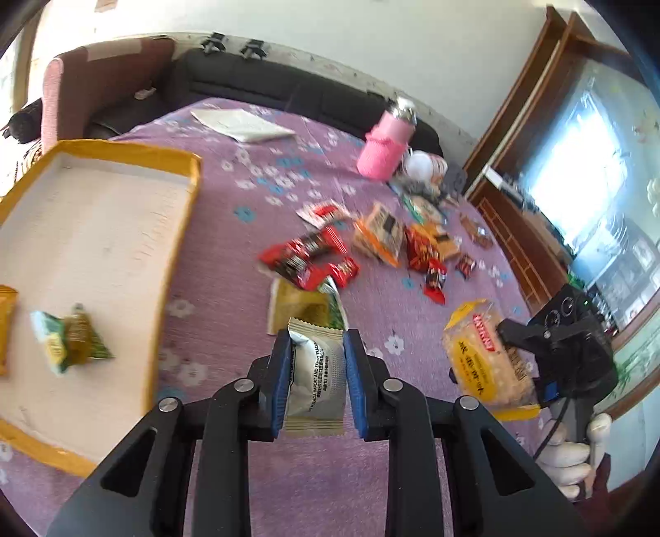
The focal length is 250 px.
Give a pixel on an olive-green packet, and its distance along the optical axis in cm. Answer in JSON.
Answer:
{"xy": [301, 310], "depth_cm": 20.8}

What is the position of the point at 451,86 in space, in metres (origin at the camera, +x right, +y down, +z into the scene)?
(0.954, -1.321, 1.274)

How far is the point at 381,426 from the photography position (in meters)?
0.06

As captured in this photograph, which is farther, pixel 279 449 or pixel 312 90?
pixel 312 90

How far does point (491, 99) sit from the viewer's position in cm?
126.8

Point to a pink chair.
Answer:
(103,83)

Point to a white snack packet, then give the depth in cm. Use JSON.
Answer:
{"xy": [317, 378], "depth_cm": 10.2}

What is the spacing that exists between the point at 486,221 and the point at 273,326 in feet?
4.74

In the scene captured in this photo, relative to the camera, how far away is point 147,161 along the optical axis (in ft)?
0.80

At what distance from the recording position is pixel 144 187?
0.784 feet

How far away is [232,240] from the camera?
0.830 feet

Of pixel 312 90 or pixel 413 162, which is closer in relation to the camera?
pixel 413 162

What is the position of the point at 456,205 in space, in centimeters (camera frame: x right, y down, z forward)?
(39.9, -19.0, 64.1)

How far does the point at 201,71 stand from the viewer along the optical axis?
1.04 metres

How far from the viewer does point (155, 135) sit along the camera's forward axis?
304 mm

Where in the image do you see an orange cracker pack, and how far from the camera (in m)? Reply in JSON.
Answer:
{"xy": [378, 238], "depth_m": 0.303}

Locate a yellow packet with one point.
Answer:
(6, 326)

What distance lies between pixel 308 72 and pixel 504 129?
1.38 m

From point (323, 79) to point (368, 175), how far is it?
1.21 meters

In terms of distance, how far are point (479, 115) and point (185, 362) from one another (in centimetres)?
222.2

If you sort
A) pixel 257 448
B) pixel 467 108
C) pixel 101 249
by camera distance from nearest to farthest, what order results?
pixel 257 448, pixel 101 249, pixel 467 108

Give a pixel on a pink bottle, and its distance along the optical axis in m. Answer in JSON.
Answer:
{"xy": [386, 143], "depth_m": 0.436}

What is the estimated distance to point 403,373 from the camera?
223mm
